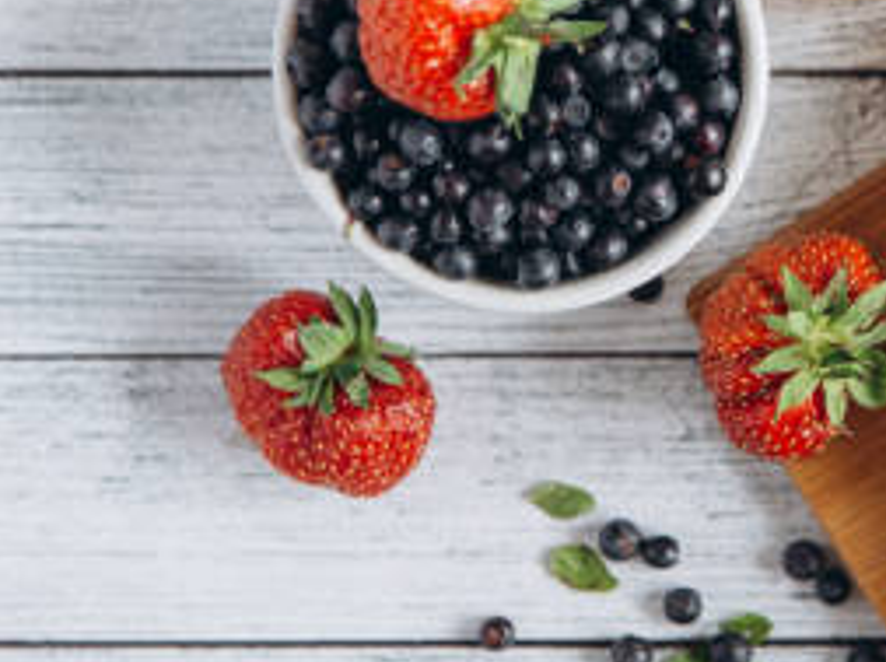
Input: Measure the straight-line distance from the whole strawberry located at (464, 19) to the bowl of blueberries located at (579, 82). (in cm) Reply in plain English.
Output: roughly 3.9 centimetres
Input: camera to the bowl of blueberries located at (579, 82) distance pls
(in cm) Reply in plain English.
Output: Looks like 70.6 centimetres.
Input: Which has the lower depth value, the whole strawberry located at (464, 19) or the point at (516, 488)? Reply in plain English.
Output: Going with the whole strawberry located at (464, 19).
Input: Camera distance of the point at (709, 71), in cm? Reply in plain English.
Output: Close to 71.7 centimetres.
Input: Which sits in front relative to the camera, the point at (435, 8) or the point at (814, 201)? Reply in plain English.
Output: That would be the point at (435, 8).
